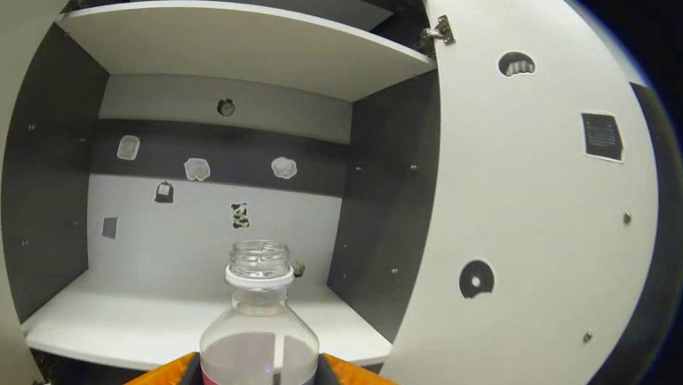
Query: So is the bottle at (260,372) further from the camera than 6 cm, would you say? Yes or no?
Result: yes
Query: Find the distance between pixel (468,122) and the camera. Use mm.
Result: 280
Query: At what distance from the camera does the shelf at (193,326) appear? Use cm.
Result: 27.1
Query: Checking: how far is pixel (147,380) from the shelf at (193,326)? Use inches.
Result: 9.6
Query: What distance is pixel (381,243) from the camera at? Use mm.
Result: 406
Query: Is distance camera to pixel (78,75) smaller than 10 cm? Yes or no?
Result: no
